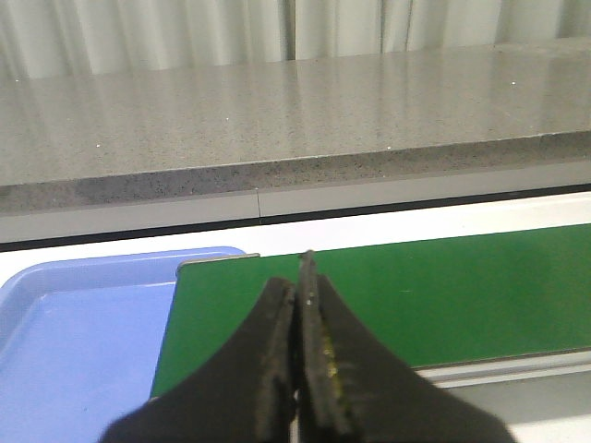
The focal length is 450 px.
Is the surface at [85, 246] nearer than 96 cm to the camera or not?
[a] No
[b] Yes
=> b
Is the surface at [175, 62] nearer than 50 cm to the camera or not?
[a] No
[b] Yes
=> a
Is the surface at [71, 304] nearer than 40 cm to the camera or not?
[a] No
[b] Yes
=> a
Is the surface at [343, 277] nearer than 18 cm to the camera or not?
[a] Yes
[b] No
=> b
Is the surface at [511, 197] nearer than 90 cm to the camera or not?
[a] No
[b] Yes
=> b
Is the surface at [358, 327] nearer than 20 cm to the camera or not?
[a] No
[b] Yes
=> b
